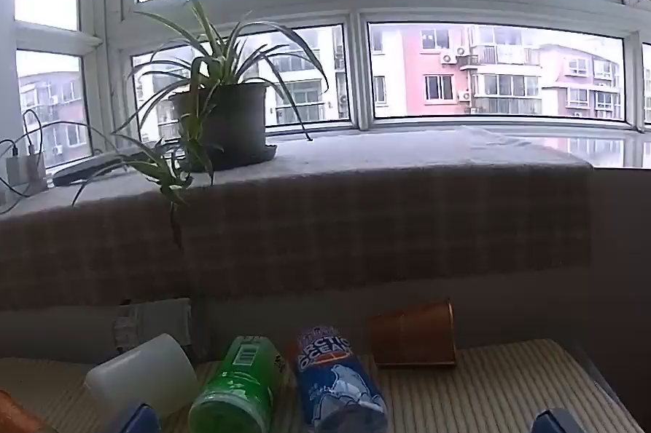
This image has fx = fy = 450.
Suppose I flip the picture like a mirror. Where does the green bottle near (230, 417) land relative to the blue bottle near (343, 407): left or right?
[A] left
[B] right
B

Which horizontal direction in the camera image points from the green bottle near (230, 417) toward the orange cup near (416, 335): left or right?
[A] right
[B] left
A

If this image were a map with north pointing down, which of the orange cup near (416, 335) or the green bottle near (230, 417) would lie further north?
[A] the green bottle
[B] the orange cup
A

